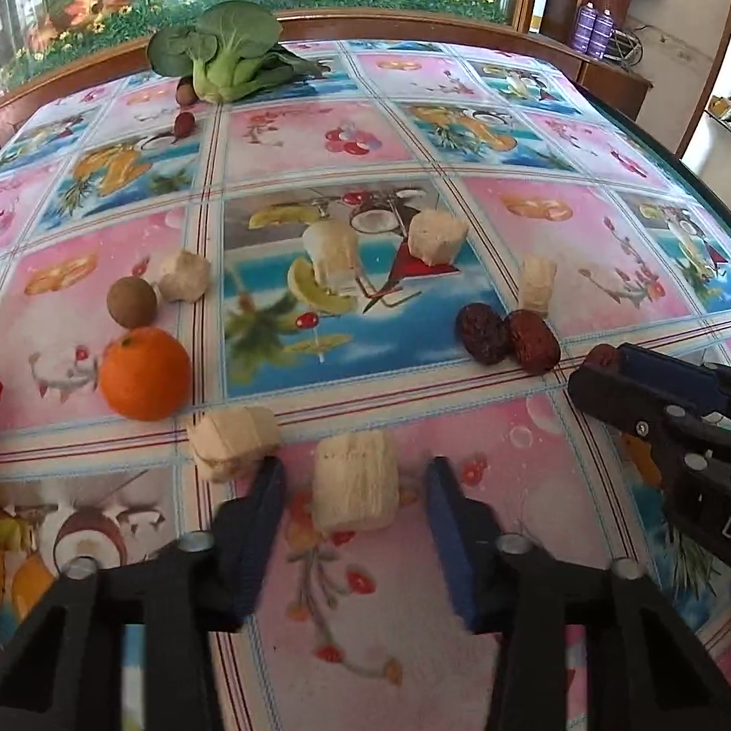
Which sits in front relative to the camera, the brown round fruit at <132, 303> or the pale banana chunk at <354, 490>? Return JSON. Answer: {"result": "pale banana chunk"}
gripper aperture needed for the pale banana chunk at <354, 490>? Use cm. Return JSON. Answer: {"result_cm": 2.5}
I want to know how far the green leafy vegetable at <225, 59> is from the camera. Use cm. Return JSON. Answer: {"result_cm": 25.9}
